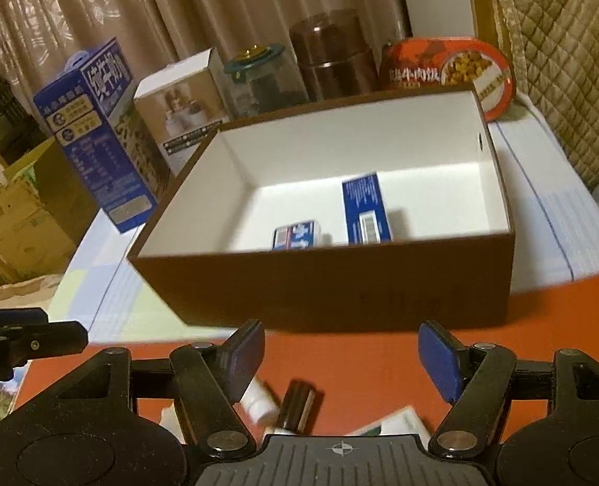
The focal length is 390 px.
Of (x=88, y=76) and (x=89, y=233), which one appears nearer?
(x=88, y=76)

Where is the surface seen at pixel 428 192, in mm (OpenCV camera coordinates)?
(156, -62, 456)

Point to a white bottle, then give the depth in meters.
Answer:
(259, 401), 0.316 meters

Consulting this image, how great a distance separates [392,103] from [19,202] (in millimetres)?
1209

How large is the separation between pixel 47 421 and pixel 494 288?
0.29 meters

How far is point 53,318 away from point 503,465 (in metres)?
0.65

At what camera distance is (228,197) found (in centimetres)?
54.2

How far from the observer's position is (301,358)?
364 millimetres

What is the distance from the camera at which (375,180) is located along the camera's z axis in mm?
399

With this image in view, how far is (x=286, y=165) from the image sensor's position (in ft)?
1.77

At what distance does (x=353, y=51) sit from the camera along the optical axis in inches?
19.54

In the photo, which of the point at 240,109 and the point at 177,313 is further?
the point at 240,109

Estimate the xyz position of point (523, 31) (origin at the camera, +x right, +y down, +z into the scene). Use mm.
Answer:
(344, -336, 477)

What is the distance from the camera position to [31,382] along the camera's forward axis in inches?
17.97

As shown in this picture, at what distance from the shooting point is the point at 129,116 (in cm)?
59.0

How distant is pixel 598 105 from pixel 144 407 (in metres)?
0.84

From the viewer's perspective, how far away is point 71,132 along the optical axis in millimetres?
494
